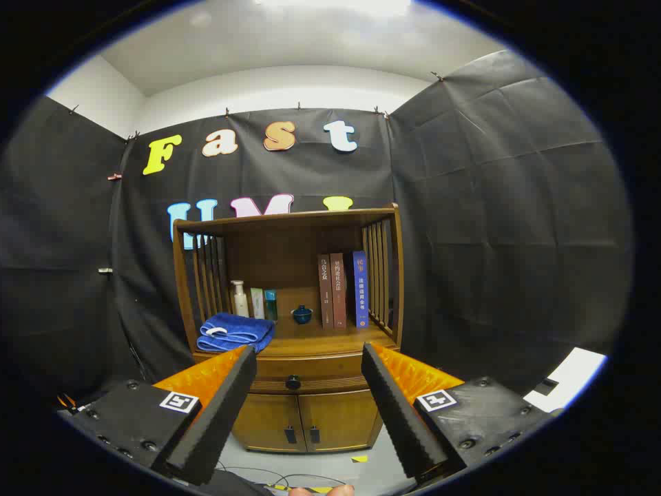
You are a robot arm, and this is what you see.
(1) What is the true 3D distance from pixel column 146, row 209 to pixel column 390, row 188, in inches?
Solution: ~59.9in.
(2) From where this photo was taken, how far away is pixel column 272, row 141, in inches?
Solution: ~47.9in.
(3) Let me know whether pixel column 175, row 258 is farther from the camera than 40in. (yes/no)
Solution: No.
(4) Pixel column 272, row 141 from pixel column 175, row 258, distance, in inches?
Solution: ~43.1in.
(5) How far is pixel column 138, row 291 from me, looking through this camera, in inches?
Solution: ~38.1in.
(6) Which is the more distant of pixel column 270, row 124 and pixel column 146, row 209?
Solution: Pixel column 270, row 124.
